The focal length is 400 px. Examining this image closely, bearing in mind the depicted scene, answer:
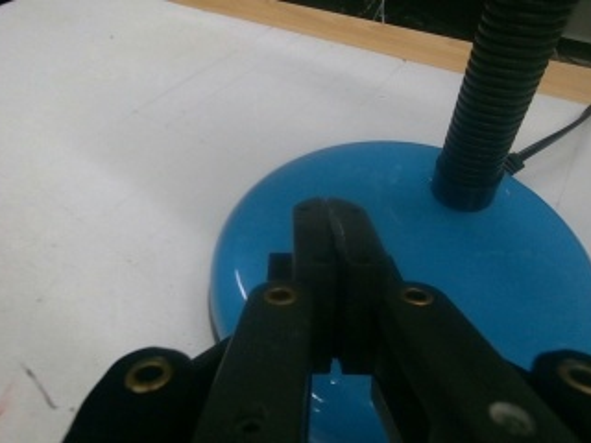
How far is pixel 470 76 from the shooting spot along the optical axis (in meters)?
0.128

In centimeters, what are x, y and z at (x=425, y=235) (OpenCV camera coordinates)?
(4.8, 0.5, 14.7)

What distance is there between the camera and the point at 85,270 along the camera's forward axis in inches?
6.83

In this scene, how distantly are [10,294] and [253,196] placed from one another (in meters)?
0.110

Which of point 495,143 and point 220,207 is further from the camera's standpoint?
point 220,207

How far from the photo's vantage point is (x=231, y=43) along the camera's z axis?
32.6 cm

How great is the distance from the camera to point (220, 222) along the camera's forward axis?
191 mm

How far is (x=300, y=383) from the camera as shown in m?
0.051

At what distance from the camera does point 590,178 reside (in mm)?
202

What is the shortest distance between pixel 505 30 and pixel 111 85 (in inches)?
10.20

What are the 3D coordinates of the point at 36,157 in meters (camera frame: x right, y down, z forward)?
(-0.150, -0.037, 0.229)

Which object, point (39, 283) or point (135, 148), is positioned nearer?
point (39, 283)

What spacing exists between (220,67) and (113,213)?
154mm

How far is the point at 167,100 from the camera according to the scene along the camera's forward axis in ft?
0.882

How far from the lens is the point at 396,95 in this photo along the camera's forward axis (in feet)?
0.864

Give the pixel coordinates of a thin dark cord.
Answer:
(556, 137)
